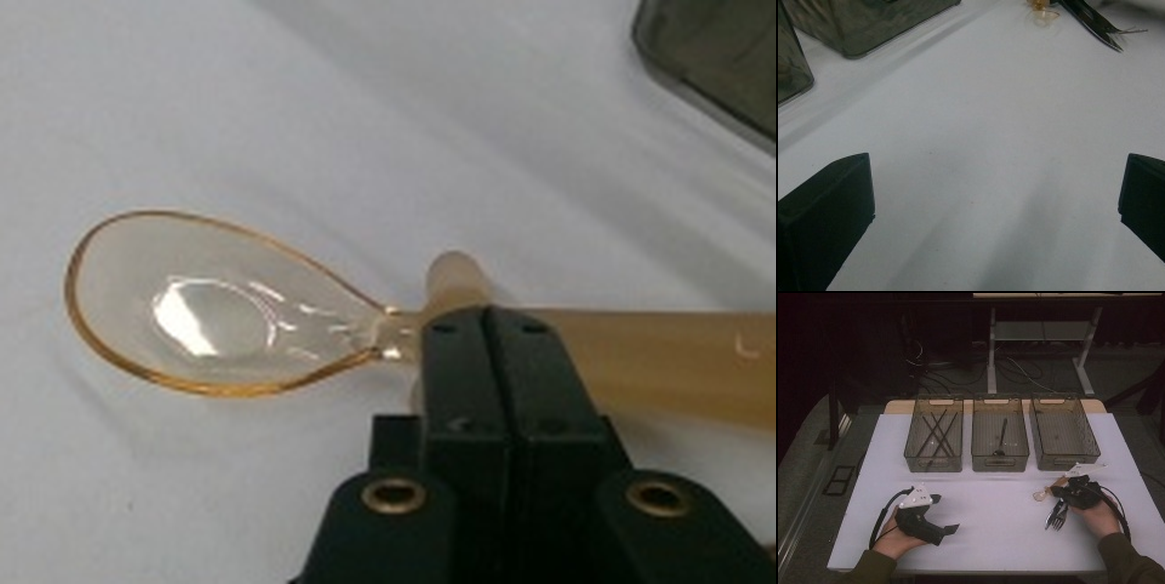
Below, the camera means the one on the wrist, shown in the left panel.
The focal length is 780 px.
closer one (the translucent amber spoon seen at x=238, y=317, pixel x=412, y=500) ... pixel x=412, y=500
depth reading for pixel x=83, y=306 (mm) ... 126
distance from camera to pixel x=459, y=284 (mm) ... 122
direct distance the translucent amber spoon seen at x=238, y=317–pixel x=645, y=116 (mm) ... 79
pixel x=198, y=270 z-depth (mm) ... 127
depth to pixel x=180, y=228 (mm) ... 132
